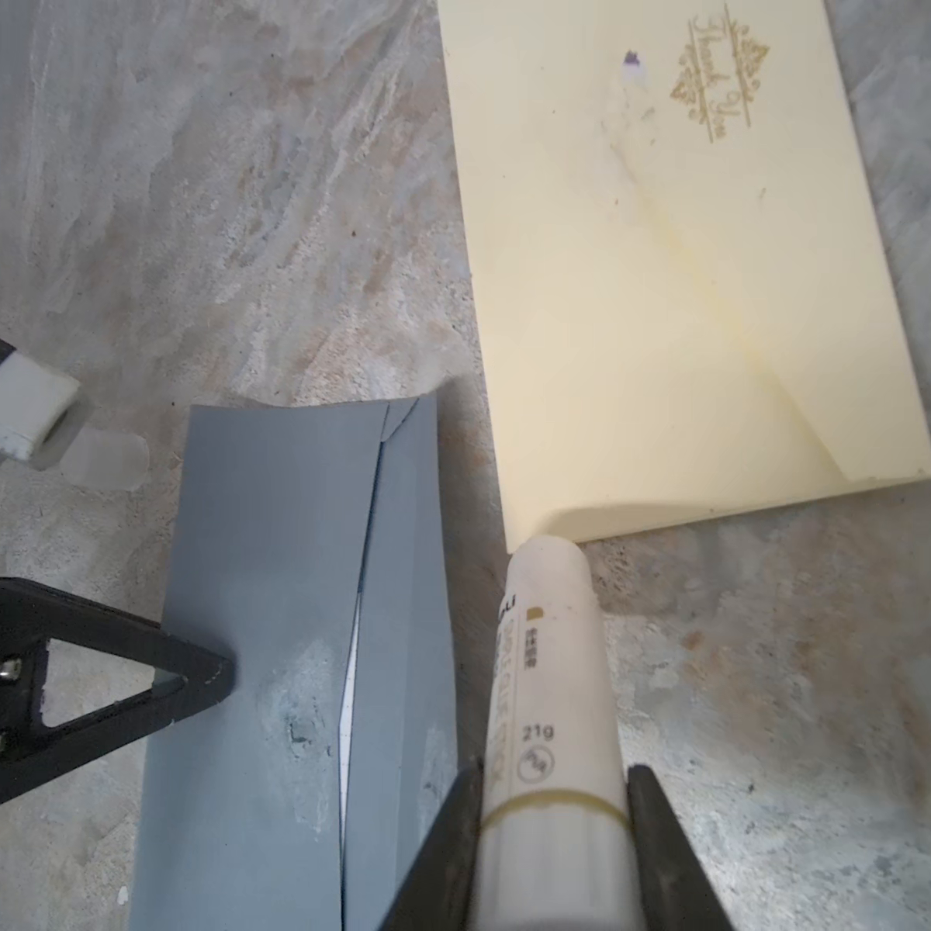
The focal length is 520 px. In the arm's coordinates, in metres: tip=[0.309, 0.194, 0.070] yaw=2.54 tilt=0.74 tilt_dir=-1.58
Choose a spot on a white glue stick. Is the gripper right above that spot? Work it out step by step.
White glue stick: at (550, 645)
Spot straight below the gripper: (629, 721)
Gap right in the picture: about 0.000 m
Gap up in the picture: about 0.025 m
Picture right, in the arm's axes = (cos(yaw), sin(yaw)) = (cos(2.54), sin(2.54)) = (-0.824, 0.566)
Picture up, in the arm's axes = (-sin(yaw), cos(yaw)) = (-0.566, -0.824)
Move = gap right * picture right + gap up * picture up = 0.000 * (-0.824, 0.566) + 0.025 * (-0.566, -0.824) = (-0.014, -0.021) m
Target = tip + move = (0.309, 0.194) + (-0.014, -0.021) = (0.295, 0.173) m
Length of the move = sqrt((-0.014)^2 + (-0.021)^2) = 0.025 m
Lined up (within 0.02 m)? 0.025 >= 0.02, so no
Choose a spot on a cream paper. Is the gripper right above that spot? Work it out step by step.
Cream paper: at (678, 282)
Spot straight below the gripper: (629, 721)
Gap right in the picture: about 0.020 m
Gap up in the picture: about 0.112 m
Picture right, in the arm's axes = (cos(yaw), sin(yaw)) = (cos(2.54), sin(2.54)) = (-0.824, 0.566)
Picture up, in the arm's axes = (-sin(yaw), cos(yaw)) = (-0.566, -0.824)
Move = gap right * picture right + gap up * picture up = 0.020 * (-0.824, 0.566) + 0.112 * (-0.566, -0.824) = (-0.080, -0.081) m
Target = tip + move = (0.309, 0.194) + (-0.080, -0.081) = (0.229, 0.113) m
Length of the move = sqrt((-0.080)^2 + (-0.081)^2) = 0.114 m
Lined up (within 0.02 m)? 0.114 >= 0.02, so no
